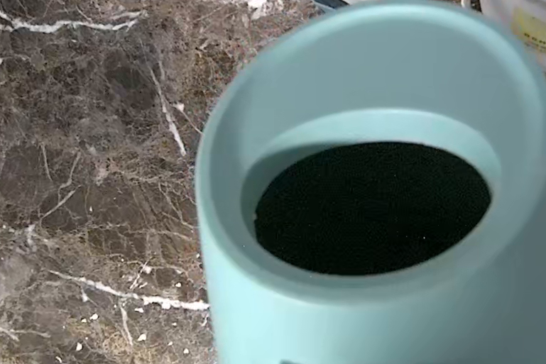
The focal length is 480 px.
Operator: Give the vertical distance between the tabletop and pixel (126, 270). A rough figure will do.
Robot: 0 cm.
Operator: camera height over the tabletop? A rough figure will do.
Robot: 37 cm.
